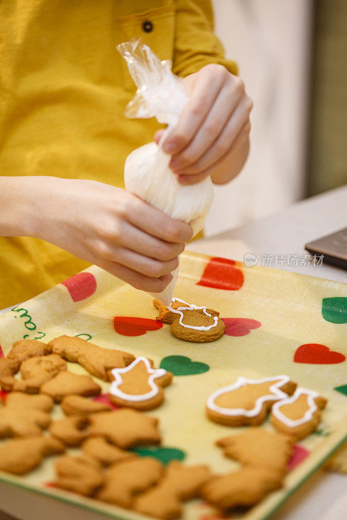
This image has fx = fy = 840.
Prompt: Say the depth of the decorated gingerbread cookie at 247,400.
A) 33 cm
B) 158 cm
C) 72 cm
Response: C)

Prompt: Report the depth value at the spot at pixel 99,288.
A) 21 cm
B) 93 cm
C) 44 cm
Response: B)

Prompt: What's the depth of the spot at pixel 327,348 in this frame?
A) 220 cm
B) 134 cm
C) 361 cm
D) 82 cm
Response: D)

Prompt: How distant is the decorated gingerbread cookie at 247,400 from the spot at pixel 6,37?
A) 83 cm
B) 51 cm
Response: B)

Prompt: What is the distance between the camera and the spot at pixel 6,37?
A) 15 cm
B) 28 cm
C) 96 cm
D) 52 cm
Response: C)

Prompt: What distance is the spot at pixel 278,251 from the camera at?
A) 190 cm
B) 341 cm
C) 59 cm
D) 106 cm
Response: D)

Prompt: What is the Euclidean distance between the spot at pixel 327,348 and the spot at pixel 99,288?
A) 26 cm
B) 139 cm
C) 80 cm
D) 46 cm
Response: A)

